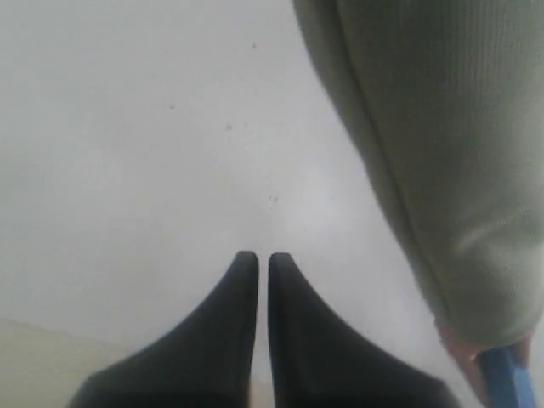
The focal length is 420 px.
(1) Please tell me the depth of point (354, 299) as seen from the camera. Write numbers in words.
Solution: seventy-three centimetres
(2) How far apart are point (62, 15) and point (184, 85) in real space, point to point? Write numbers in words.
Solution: twenty centimetres
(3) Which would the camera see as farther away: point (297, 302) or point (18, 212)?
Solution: point (18, 212)
